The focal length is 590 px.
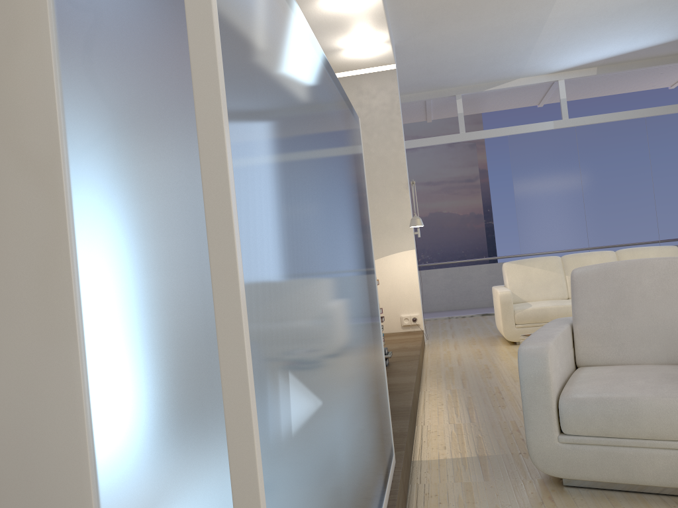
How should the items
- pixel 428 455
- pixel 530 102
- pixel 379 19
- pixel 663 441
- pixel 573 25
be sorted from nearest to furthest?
pixel 663 441, pixel 428 455, pixel 379 19, pixel 573 25, pixel 530 102

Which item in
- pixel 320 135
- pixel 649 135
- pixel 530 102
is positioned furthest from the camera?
pixel 530 102

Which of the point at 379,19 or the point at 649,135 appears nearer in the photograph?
the point at 379,19

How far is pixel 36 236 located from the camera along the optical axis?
769 millimetres

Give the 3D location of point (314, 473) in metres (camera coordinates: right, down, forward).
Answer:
(-0.04, 0.38, 1.00)

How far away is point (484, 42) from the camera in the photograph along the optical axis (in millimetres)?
7329

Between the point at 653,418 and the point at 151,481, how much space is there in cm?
200

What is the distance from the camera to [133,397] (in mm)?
753

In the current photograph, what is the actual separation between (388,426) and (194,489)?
1.59 metres

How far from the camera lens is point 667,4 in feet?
22.1

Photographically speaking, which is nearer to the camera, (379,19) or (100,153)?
(100,153)

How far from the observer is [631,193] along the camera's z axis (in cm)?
877

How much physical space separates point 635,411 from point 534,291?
4410 mm

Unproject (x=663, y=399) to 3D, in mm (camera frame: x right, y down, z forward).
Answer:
(1190, 535, 2151)

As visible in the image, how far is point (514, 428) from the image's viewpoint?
319 centimetres

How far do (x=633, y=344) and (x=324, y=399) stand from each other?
6.77 feet

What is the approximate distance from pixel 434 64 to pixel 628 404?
6565 mm

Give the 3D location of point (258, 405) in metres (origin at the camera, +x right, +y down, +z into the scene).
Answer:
(-0.10, 0.19, 0.75)

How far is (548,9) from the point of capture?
651 centimetres

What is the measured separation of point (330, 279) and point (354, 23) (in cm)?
472

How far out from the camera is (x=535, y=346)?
240 centimetres

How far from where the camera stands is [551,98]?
33.0 ft

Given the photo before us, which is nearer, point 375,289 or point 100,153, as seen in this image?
point 100,153
